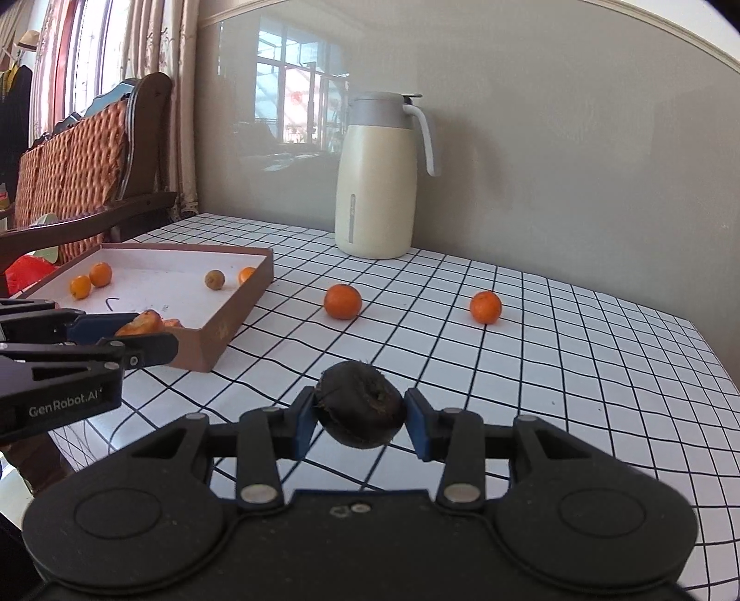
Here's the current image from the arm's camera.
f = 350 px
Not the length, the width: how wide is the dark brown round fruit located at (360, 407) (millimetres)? About 39mm across.
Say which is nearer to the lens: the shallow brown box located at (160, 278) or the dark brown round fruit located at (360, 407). The dark brown round fruit is nearer.
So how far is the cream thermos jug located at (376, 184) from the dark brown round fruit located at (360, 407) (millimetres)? Best guess: 442mm.
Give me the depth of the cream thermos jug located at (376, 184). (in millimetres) Maybe 500mm.
